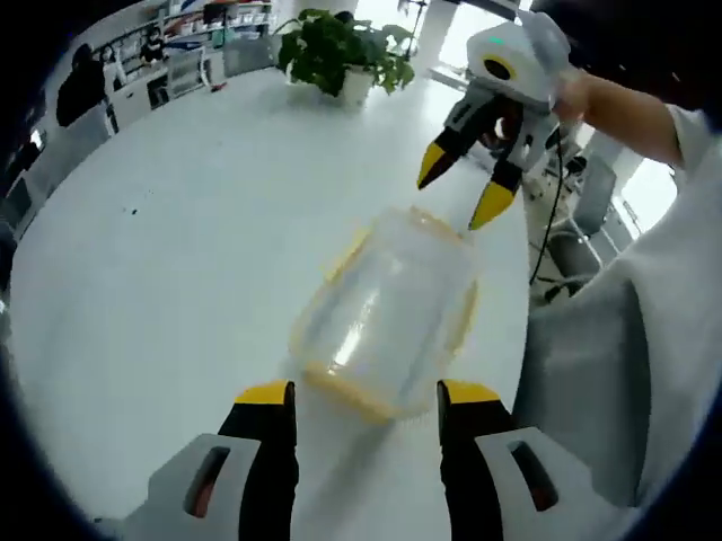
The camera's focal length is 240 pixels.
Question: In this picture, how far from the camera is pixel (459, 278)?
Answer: around 0.295 m

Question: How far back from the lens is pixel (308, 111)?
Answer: around 0.480 m

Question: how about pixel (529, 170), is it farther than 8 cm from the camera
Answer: yes

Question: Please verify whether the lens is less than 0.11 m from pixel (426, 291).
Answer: no

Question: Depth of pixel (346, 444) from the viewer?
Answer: around 0.167 m

